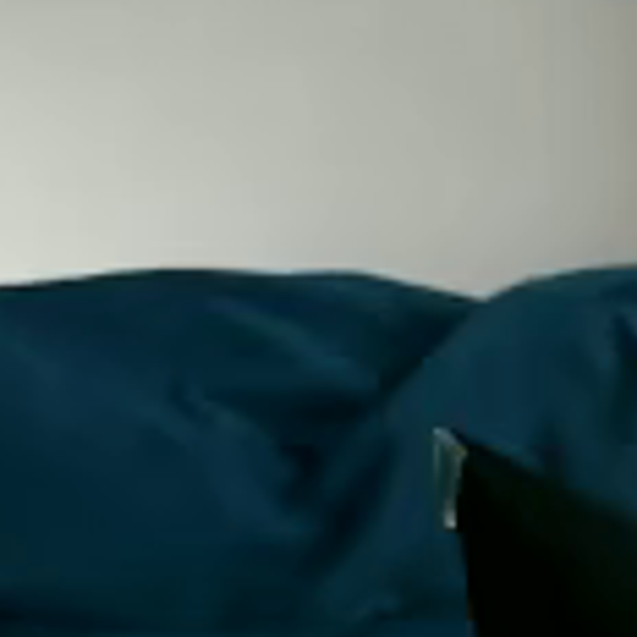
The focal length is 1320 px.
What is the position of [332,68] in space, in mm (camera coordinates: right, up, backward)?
(6, 106, -561)

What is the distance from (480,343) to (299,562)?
0.105 m

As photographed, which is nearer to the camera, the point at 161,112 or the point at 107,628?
the point at 107,628

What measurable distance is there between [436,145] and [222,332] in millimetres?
163

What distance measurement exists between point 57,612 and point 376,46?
0.979ft

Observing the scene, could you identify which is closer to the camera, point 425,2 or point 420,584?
point 420,584

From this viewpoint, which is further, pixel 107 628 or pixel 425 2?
pixel 425 2

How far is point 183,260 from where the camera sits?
495 millimetres

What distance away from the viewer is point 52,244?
0.482 metres

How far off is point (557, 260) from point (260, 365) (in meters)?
0.166

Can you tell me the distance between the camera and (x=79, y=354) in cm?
42.2

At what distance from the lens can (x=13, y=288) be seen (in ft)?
1.418

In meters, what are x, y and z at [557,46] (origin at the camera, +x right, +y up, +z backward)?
(0.106, 0.122, -0.606)

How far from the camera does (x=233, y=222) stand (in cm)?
51.1

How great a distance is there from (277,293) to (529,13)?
22.7 cm

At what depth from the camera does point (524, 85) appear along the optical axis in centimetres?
58.9

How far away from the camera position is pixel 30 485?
0.393 metres

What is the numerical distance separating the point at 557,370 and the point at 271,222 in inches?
4.89

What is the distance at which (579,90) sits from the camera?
0.597 m

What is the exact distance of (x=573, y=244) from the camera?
55.6 cm

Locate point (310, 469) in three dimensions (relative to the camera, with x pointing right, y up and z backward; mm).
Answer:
(-3, -49, -432)
